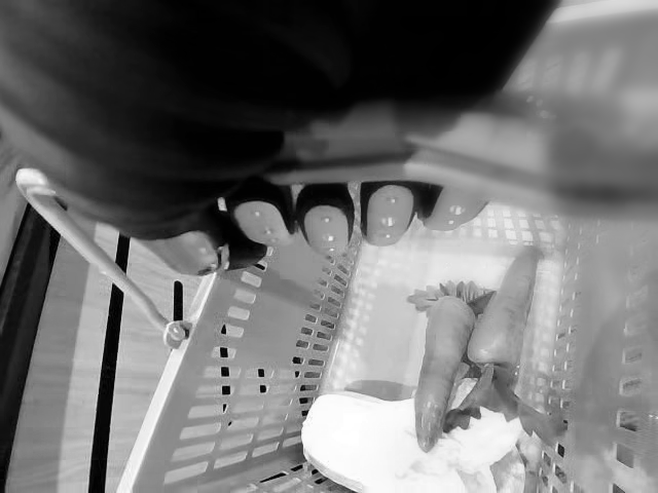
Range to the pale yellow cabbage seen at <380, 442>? About 23.5 centimeters.
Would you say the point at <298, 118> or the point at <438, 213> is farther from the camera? The point at <438, 213>.
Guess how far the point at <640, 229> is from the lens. About 14.3 centimeters.
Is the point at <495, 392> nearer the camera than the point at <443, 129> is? No.
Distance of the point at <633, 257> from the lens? About 14.5 centimeters.
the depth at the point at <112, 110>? About 4.8 centimeters.
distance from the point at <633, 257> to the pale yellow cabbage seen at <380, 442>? About 19.5 centimeters.
